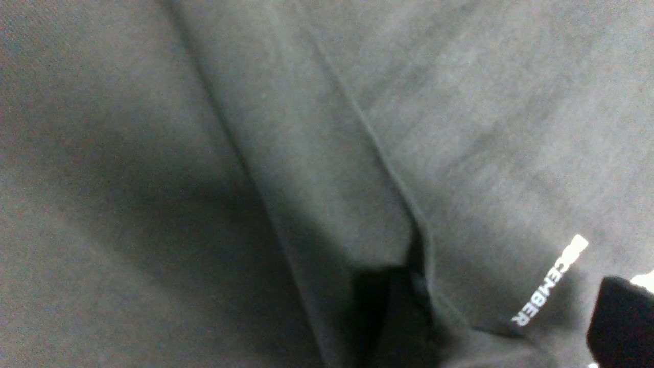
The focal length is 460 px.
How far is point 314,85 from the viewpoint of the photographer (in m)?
0.108

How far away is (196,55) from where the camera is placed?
0.343 ft

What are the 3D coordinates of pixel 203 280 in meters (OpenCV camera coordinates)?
(-0.032, 0.021, 0.110)

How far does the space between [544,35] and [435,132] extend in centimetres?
3.6

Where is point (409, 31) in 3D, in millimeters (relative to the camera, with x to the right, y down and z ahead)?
(17, -38, 110)

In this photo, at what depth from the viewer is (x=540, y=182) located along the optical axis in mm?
115

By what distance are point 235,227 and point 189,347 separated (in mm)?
32

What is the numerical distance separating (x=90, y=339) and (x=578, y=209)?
0.123m

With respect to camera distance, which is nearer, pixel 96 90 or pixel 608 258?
pixel 96 90

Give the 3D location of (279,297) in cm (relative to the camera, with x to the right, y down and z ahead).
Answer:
(-1.4, 2.5, 11.2)

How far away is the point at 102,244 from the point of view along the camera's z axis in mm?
107

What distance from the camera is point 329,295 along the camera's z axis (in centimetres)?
11.3

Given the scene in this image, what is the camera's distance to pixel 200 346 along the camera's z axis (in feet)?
0.369

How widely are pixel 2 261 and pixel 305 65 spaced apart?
0.082 metres

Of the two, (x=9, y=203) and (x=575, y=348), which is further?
(x=575, y=348)

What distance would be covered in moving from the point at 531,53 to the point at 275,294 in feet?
0.281

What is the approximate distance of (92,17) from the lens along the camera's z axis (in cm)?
10.1

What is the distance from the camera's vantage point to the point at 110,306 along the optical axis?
109 mm

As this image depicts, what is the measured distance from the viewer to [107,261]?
10.7 cm

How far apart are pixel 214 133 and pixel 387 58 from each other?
0.044m
